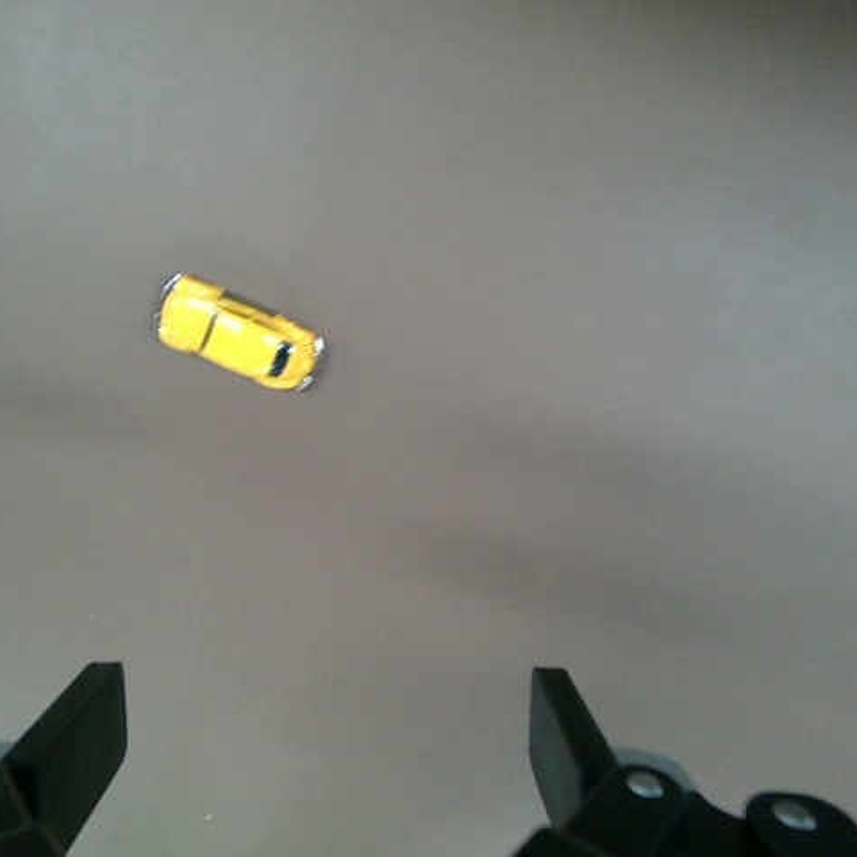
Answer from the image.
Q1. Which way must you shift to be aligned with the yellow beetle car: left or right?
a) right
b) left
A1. b

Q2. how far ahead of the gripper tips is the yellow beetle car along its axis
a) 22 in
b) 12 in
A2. b

